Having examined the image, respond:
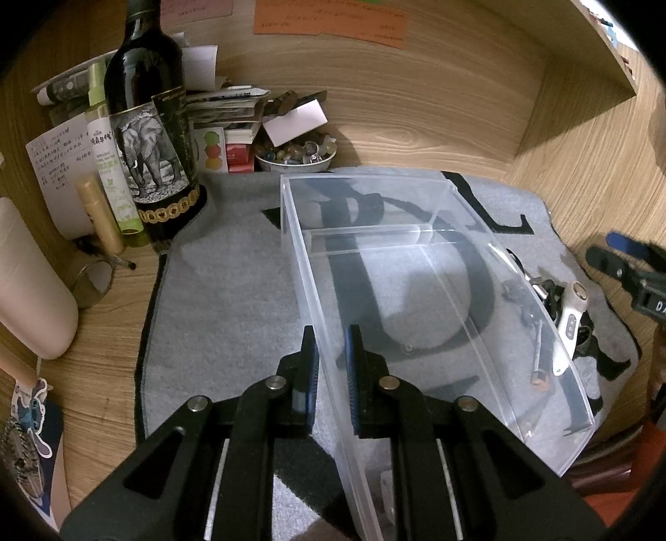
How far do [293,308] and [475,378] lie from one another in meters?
0.16

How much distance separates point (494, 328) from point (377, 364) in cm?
16.0

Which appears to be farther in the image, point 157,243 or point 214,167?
point 214,167

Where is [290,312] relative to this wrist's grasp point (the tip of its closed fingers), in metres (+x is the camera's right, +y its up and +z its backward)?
(-0.033, 0.001, -0.066)

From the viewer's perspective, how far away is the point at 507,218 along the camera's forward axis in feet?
1.13

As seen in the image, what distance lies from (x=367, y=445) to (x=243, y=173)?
0.928 ft

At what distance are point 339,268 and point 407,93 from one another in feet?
0.99

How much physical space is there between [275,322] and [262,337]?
0.02 metres

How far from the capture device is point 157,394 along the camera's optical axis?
13.6cm

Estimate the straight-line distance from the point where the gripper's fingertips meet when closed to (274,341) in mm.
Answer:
67

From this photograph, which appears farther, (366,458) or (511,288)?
(511,288)

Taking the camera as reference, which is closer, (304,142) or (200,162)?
(200,162)

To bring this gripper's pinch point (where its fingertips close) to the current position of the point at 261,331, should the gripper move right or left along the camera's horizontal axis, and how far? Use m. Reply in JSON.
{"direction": "left", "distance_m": 0.053}

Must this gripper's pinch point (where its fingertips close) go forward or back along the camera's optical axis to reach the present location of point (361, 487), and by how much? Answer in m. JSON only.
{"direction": "back", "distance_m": 0.058}

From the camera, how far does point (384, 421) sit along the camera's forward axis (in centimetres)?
6.4

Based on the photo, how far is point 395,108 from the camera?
13.05 inches

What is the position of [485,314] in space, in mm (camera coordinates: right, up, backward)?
(135, -39, -195)

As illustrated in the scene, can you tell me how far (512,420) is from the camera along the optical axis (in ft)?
0.48

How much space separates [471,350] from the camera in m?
0.19

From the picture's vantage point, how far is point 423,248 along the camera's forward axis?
259mm

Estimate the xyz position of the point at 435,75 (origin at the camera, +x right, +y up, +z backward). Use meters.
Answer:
(0.159, 0.302, -0.289)

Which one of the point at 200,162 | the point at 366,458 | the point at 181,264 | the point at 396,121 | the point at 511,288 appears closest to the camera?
the point at 366,458

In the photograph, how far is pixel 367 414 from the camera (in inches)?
2.62

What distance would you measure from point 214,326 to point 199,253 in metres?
0.08

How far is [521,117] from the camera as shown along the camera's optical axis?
34.0 cm

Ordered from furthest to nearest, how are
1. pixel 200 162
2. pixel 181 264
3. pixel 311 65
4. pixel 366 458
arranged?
1. pixel 311 65
2. pixel 200 162
3. pixel 181 264
4. pixel 366 458

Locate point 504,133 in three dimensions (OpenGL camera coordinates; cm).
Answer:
(34.3, 27.2, -37.2)
